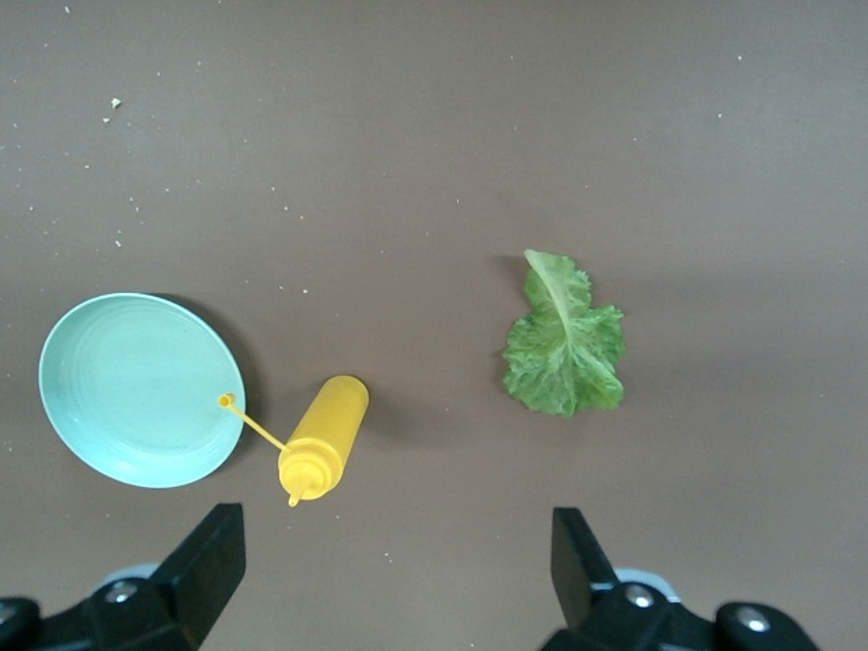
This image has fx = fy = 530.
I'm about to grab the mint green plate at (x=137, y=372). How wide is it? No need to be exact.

About 195 millimeters.

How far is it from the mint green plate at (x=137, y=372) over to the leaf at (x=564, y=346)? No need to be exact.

~414 millimeters

